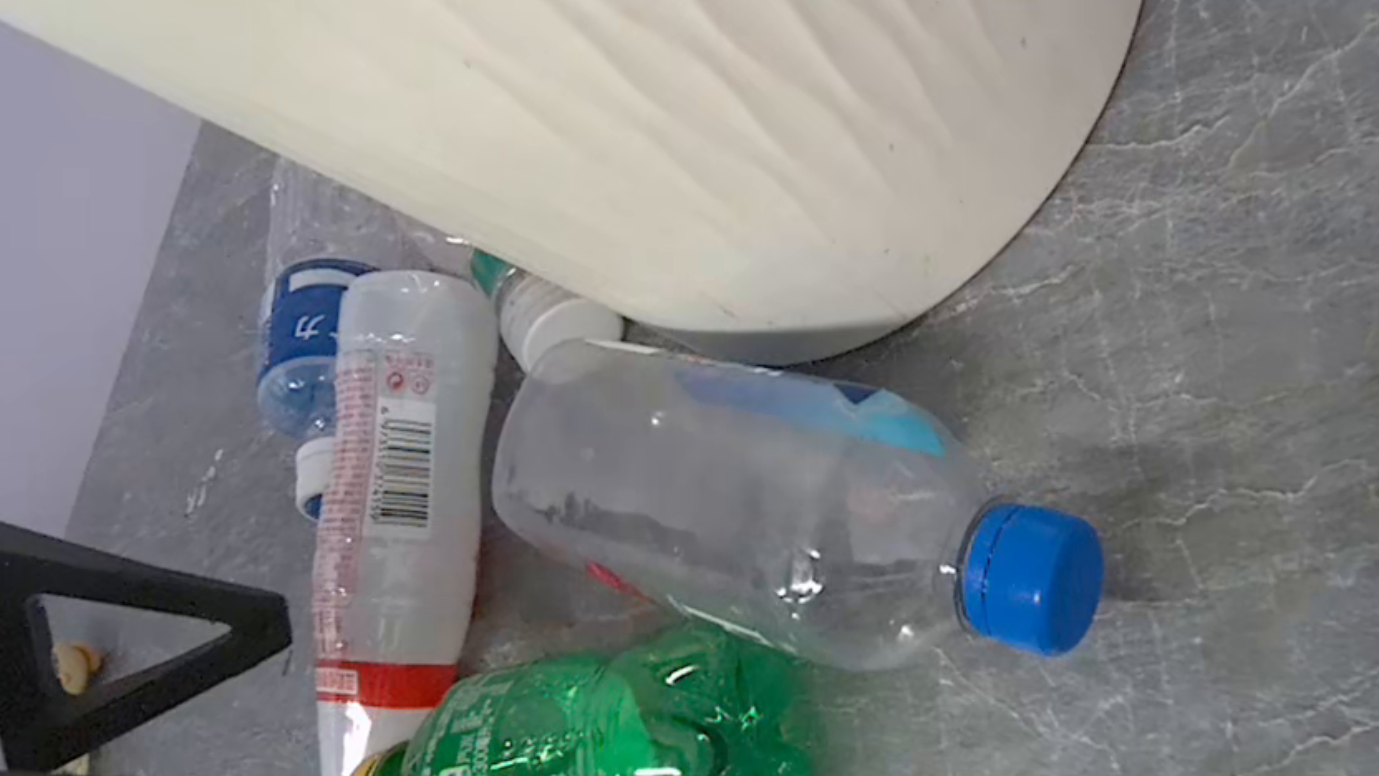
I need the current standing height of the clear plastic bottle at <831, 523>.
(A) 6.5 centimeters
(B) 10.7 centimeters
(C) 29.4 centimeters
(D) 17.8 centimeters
(A) 6.5 centimeters
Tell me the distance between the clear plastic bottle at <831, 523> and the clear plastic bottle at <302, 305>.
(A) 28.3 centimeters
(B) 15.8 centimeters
(A) 28.3 centimeters
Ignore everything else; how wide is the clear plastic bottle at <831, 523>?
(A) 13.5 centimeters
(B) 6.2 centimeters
(B) 6.2 centimeters
